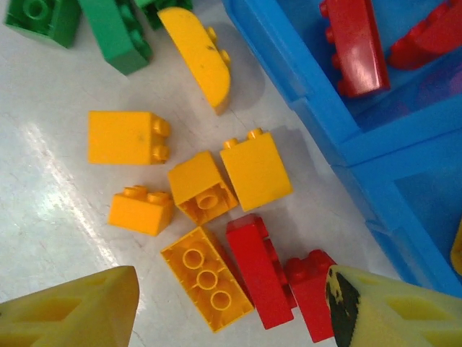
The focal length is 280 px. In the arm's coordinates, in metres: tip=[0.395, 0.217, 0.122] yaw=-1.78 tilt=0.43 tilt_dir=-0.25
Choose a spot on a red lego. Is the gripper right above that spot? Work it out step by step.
Red lego: pixel (255, 256)
Going straight down, the gripper lands at: (229, 229)
Error right in the picture: about 0.016 m
Error up in the picture: about -0.016 m
Picture right, in the arm's axes = (cos(yaw), sin(yaw)) = (cos(-1.78), sin(-1.78)) = (-0.208, -0.978)
Picture up, in the arm's axes = (-sin(yaw), cos(yaw)) = (0.978, -0.208)
Move = error right * picture right + error up * picture up = 0.016 * (-0.208, -0.978) + (-0.016) * (0.978, -0.208) = (-0.019, -0.012) m
Goal = tip + move = (0.395, 0.217) + (-0.019, -0.012) = (0.376, 0.205) m
Length of the move = sqrt((-0.019)^2 + (-0.012)^2) = 0.022 m
Lined up (within 0.02 m)? 0.022 >= 0.02, so no
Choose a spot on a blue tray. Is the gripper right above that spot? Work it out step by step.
Blue tray: pixel (359, 134)
Going straight down, the gripper lands at: (229, 229)
Error right in the picture: about 0.061 m
Error up in the picture: about 0.052 m
Picture right, in the arm's axes = (cos(yaw), sin(yaw)) = (cos(-1.78), sin(-1.78)) = (-0.208, -0.978)
Picture up, in the arm's axes = (-sin(yaw), cos(yaw)) = (0.978, -0.208)
Move = error right * picture right + error up * picture up = 0.061 * (-0.208, -0.978) + 0.052 * (0.978, -0.208) = (0.038, -0.070) m
Goal = tip + move = (0.395, 0.217) + (0.038, -0.070) = (0.433, 0.147) m
Length of the move = sqrt(0.038^2 + (-0.070)^2) = 0.080 m
Lined up (within 0.02 m)? 0.080 >= 0.02, so no
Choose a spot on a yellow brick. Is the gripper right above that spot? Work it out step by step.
Yellow brick: pixel (123, 137)
Going straight down, the gripper lands at: (229, 229)
Error right in the picture: about -0.062 m
Error up in the picture: about 0.055 m
Picture right, in the arm's axes = (cos(yaw), sin(yaw)) = (cos(-1.78), sin(-1.78)) = (-0.208, -0.978)
Picture up, in the arm's axes = (-sin(yaw), cos(yaw)) = (0.978, -0.208)
Move = error right * picture right + error up * picture up = -0.062 * (-0.208, -0.978) + 0.055 * (0.978, -0.208) = (0.067, 0.049) m
Goal = tip + move = (0.395, 0.217) + (0.067, 0.049) = (0.462, 0.266) m
Length of the move = sqrt(0.067^2 + 0.049^2) = 0.083 m
Lined up (within 0.02 m)? 0.083 >= 0.02, so no
